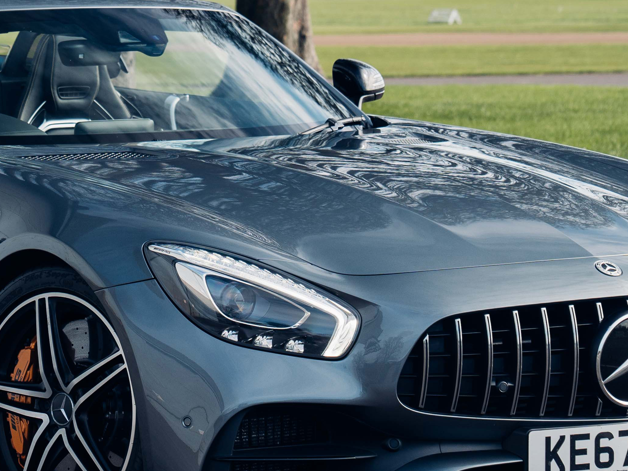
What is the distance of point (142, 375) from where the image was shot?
4.10m

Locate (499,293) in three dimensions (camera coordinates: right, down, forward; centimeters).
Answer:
(42, 13, 416)

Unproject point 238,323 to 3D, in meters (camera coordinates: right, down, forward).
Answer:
(-0.17, 0.20, 4.03)

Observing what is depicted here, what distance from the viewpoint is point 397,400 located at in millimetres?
4048

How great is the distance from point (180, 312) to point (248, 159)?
3.13ft

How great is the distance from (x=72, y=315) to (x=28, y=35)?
1490 mm

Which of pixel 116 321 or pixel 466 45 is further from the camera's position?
pixel 466 45

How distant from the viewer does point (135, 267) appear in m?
4.16

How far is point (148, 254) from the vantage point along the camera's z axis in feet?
13.7

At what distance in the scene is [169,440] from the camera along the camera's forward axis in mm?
4051

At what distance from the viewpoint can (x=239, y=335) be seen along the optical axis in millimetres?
4016

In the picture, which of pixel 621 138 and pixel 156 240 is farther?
pixel 621 138

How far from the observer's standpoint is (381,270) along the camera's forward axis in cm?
415

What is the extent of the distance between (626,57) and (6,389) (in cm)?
3601

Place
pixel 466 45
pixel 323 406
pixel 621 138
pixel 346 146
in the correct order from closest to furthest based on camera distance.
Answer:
pixel 323 406, pixel 346 146, pixel 621 138, pixel 466 45

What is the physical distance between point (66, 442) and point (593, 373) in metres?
1.27

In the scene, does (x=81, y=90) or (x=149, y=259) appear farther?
(x=81, y=90)

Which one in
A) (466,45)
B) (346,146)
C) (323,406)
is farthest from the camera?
(466,45)

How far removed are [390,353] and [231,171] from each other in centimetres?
91

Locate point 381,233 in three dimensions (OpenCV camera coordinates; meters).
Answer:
(0.16, 0.00, 4.31)

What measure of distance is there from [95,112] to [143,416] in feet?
4.88

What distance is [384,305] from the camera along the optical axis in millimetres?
4078

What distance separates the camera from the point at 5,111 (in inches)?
210
